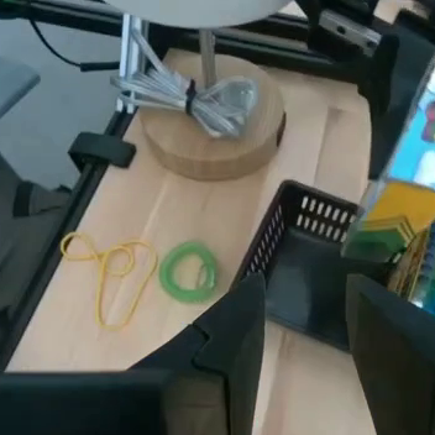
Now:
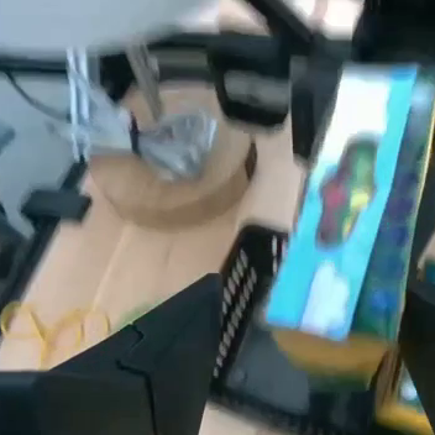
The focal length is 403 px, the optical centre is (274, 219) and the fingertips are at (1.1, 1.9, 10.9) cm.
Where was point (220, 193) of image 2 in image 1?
[255, 154]
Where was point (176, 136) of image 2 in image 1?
[224, 99]
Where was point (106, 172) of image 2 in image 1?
[156, 124]
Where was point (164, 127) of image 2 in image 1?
[216, 91]
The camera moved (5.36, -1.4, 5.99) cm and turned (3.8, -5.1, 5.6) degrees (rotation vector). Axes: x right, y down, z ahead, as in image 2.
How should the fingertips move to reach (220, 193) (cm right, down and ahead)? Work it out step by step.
Match in image 1: (255, 154)
Lens distortion: small
Corrected for the turn = (255, 154) rotated by (-3.8, 5.1, -5.6) degrees = (286, 182)
Shift in x = 286 - 220 = 66 px
Pixels from centre = 286 - 274 = 12 px
Depth = (focal length * move right - pixels from centre * move ahead) / shift = (403 * 5.36 - 12 * 5.99) / 66 = (2160.08 - 71.88) / 66 = 2088.2 / 66 = 31.6 cm
Right of the camera = (x - centre x) * depth / focal length = (220 - 274) * 31.6 / 403 = -4.2 cm
Down from the camera = (y - centre y) * depth / focal length = (193 - 219) * 31.6 / 403 = -2.0 cm
From the fingertips = (right, down, depth) - fingertips = (-4.2, -2.0, 31.6) - (1.1, 1.9, 10.9) = (-5.3, -3.9, 20.7) cm
Between the fingers? no
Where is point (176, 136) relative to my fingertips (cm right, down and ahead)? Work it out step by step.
Match in image 1: (224, 99)
Lens distortion: small
Corrected for the turn = (224, 99) rotated by (-3.8, 5.1, -5.6) degrees = (251, 132)
Shift in x = 251 - 176 = 75 px
Pixels from centre = 251 - 274 = -23 px
Depth = (focal length * move right - pixels from centre * move ahead) / shift = (403 * 5.36 - (-23) * 5.99) / 75 = (2160.08 - (-137.77)) / 75 = 2297.85 / 75 = 30.6 cm
Right of the camera = (x - centre x) * depth / focal length = (176 - 274) * 30.6 / 403 = -7.4 cm
Down from the camera = (y - centre y) * depth / focal length = (136 - 219) * 30.6 / 403 = -6.3 cm
From the fingertips = (right, down, depth) - fingertips = (-7.4, -6.3, 30.6) - (1.1, 1.9, 10.9) = (-8.5, -8.2, 19.7) cm
Between the fingers? no
